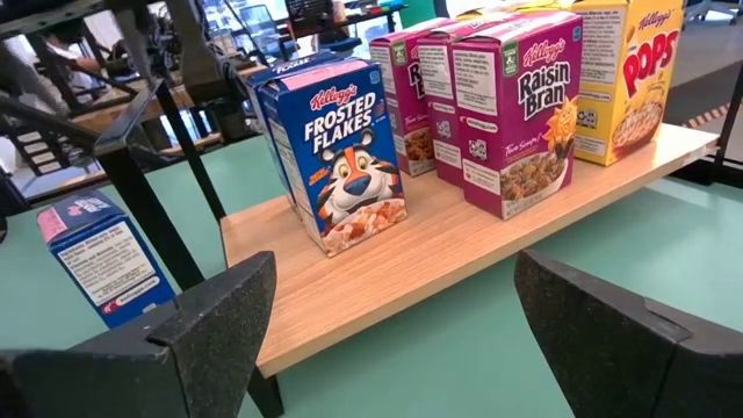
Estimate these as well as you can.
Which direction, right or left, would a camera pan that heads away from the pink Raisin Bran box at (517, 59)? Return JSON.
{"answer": "left"}
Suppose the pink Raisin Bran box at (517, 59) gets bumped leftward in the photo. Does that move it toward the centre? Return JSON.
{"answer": "yes"}
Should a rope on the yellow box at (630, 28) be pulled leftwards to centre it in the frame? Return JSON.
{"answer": "yes"}
